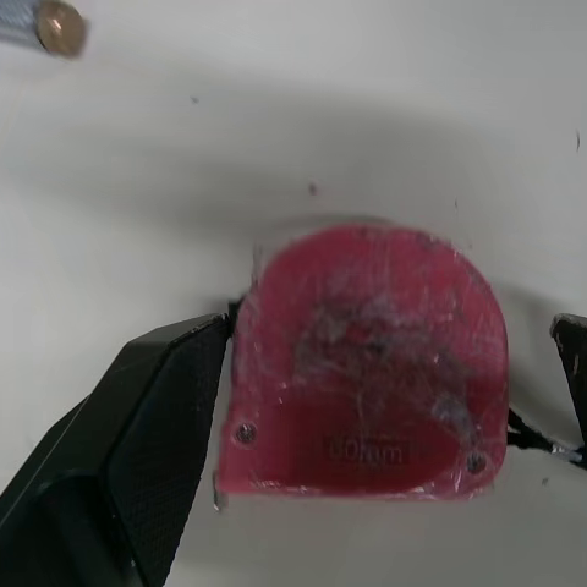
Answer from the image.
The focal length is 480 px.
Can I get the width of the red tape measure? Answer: About 5.2 centimetres
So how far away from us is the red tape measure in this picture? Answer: About 8.9 centimetres
